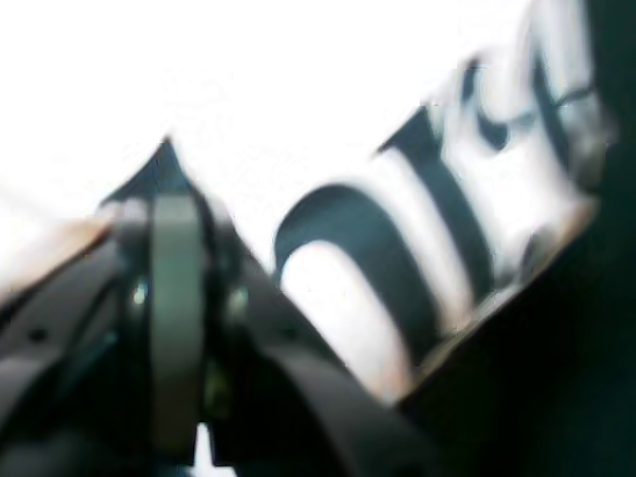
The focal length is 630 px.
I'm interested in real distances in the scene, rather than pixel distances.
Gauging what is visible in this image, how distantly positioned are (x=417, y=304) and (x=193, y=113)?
74 mm

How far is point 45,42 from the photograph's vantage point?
12.8cm

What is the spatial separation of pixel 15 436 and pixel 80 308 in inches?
1.00

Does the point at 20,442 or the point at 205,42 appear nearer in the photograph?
the point at 20,442

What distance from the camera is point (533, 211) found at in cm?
18.4

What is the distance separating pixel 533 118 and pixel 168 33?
0.10 meters

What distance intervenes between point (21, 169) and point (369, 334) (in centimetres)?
9.3

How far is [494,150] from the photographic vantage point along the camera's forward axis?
0.589 ft

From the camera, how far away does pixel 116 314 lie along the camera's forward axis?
9.0 centimetres

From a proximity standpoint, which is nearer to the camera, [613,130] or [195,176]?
[195,176]

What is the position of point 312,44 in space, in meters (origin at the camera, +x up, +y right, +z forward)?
(0.046, -0.002, 0.157)

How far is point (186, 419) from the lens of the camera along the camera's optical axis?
97 mm

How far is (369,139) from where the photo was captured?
0.17 metres

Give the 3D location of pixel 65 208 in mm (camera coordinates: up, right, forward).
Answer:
(7, -55, 132)

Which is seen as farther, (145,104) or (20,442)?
(145,104)

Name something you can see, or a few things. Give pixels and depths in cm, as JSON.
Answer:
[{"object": "T-shirt", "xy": [20, 55], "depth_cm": 12.6}]

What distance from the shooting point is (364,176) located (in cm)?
16.3

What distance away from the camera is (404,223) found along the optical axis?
16.7cm
